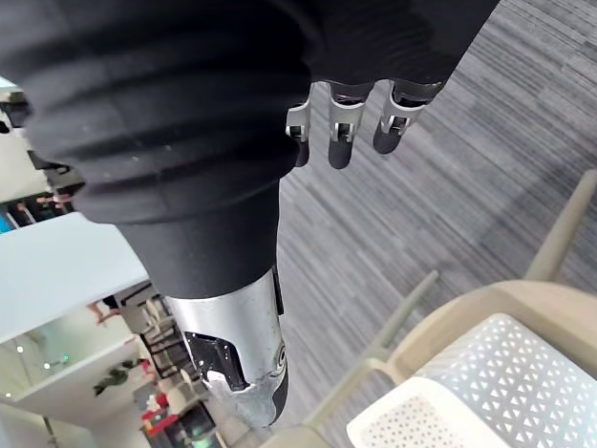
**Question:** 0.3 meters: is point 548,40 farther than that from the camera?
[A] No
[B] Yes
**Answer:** B

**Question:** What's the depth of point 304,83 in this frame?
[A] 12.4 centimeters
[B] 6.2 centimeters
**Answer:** B

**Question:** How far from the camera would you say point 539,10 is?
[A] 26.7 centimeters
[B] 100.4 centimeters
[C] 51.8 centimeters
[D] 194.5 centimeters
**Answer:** C

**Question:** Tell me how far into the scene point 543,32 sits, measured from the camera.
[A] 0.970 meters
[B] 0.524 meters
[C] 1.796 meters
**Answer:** B

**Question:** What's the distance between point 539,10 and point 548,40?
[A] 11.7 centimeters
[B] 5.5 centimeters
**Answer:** B

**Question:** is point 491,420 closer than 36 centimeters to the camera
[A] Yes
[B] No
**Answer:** A

